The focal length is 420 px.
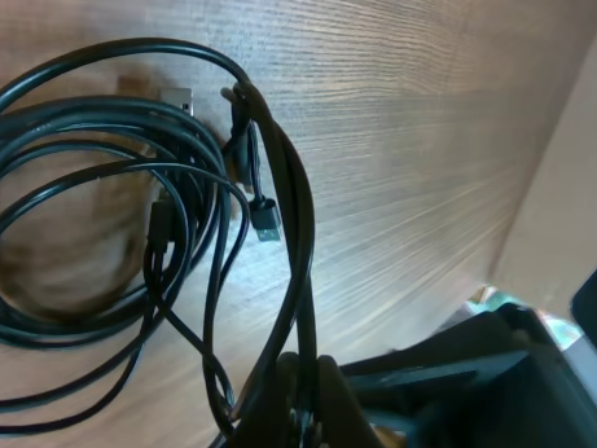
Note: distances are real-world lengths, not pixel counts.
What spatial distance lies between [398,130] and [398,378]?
0.213m

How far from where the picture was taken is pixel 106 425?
0.726 ft

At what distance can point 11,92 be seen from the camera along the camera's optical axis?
0.117m

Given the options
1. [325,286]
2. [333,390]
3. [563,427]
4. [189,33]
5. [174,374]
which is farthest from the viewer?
[325,286]

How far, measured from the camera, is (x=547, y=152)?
27.90 inches

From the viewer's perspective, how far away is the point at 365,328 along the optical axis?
1.430 ft

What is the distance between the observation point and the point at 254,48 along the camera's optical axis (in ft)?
0.611

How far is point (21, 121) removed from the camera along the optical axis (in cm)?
12.5

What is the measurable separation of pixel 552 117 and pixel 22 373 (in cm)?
72.8

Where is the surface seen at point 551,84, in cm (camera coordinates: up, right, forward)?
(18.9, 34.2, 55.6)

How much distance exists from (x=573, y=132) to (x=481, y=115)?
0.372 meters

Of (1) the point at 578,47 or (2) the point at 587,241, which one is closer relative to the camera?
(1) the point at 578,47

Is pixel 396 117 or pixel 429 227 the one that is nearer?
pixel 396 117

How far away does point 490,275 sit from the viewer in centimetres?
82.6

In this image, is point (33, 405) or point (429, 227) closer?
point (33, 405)

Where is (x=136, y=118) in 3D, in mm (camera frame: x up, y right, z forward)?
(36, -56, 146)

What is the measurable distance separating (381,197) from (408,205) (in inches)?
2.24

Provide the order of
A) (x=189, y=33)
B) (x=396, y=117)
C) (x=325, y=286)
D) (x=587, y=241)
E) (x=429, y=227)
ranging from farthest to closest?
(x=587, y=241) → (x=429, y=227) → (x=325, y=286) → (x=396, y=117) → (x=189, y=33)

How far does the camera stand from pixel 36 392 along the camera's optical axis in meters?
0.182

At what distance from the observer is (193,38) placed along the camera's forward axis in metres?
0.164

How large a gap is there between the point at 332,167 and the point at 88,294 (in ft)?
0.512

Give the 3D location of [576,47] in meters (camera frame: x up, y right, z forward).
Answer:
(0.247, 0.389, 0.571)

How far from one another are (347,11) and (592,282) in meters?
0.170
